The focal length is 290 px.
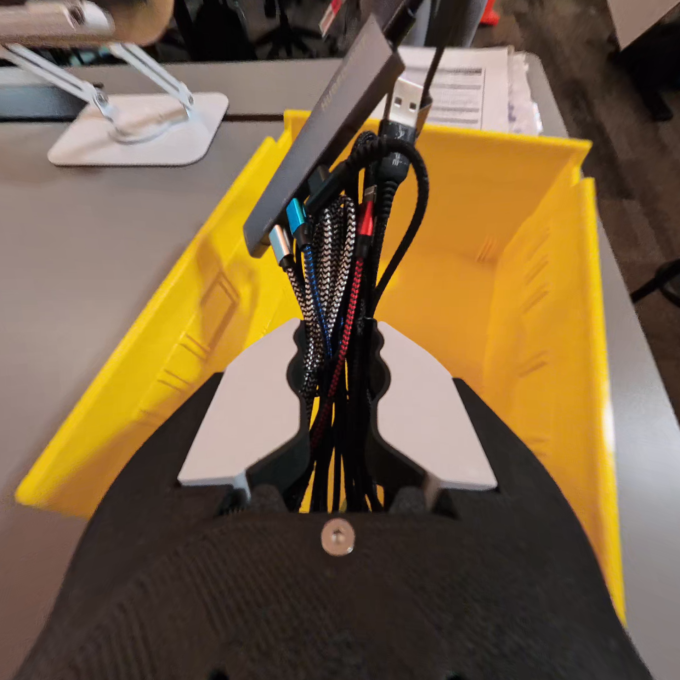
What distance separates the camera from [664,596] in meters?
0.163

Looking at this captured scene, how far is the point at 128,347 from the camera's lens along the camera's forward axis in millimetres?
140

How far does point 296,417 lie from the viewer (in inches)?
3.09

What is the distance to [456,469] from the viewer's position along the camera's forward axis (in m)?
0.066

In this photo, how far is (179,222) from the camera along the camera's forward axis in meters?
0.324

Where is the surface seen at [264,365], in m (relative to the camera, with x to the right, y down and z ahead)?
(-0.026, 0.009, 0.097)

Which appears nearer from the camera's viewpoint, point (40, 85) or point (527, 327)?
point (527, 327)

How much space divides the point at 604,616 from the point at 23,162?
66.4 cm

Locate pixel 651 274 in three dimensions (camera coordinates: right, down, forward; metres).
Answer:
(1.198, -0.251, 1.096)

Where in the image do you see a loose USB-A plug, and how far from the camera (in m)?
[404,105], 0.107 m

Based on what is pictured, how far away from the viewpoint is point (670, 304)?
3.416 ft

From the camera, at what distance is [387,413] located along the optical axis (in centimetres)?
8.0

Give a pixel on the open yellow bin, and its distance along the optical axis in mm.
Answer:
(544, 257), 186 mm

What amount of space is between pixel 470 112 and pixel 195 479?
50.0 centimetres

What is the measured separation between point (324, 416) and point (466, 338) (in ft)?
0.540

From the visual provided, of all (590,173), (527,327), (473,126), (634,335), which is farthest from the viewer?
(590,173)

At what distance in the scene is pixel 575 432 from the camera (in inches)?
4.72

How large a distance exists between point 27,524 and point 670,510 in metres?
0.430

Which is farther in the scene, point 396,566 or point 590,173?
point 590,173

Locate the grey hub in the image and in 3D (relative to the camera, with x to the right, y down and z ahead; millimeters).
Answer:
(323, 136), at (-6, -78, 109)
